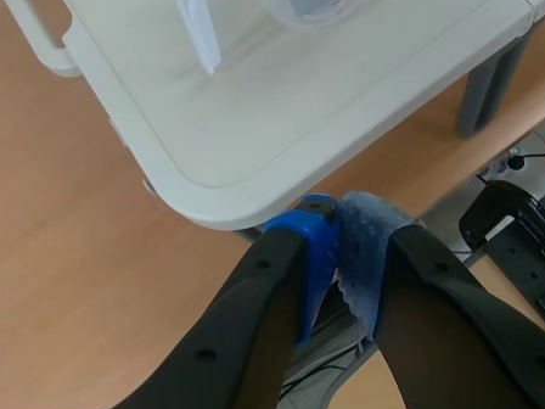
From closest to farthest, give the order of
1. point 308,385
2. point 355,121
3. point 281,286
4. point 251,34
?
point 281,286, point 355,121, point 251,34, point 308,385

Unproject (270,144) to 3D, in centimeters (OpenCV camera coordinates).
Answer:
(-0.1, -4.0, 31.5)

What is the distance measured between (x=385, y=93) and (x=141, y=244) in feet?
1.189

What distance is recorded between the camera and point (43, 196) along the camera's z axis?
2.002 feet

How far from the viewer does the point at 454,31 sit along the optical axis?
0.304m

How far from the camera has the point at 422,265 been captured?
8.8 cm

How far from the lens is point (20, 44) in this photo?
684 mm

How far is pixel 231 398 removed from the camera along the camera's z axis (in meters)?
0.062

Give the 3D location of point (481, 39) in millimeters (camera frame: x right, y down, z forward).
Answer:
(134, -106, 298)

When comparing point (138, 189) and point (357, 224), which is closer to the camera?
point (357, 224)

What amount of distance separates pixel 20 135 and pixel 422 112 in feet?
1.683

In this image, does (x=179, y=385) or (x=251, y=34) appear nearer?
(x=179, y=385)

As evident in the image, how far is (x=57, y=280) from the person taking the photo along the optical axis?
57.6 cm

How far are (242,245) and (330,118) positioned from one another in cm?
25.7

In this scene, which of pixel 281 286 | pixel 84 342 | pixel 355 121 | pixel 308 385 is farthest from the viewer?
pixel 308 385

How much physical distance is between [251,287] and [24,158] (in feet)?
2.086

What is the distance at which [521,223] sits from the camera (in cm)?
44.3

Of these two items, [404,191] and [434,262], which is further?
[404,191]

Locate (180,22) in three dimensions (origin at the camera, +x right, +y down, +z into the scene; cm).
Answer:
(-6.8, -13.6, 35.9)

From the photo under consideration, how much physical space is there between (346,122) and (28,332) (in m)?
0.468

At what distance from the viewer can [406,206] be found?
0.490 meters

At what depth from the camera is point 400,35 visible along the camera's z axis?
1.025ft

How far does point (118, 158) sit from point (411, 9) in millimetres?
408
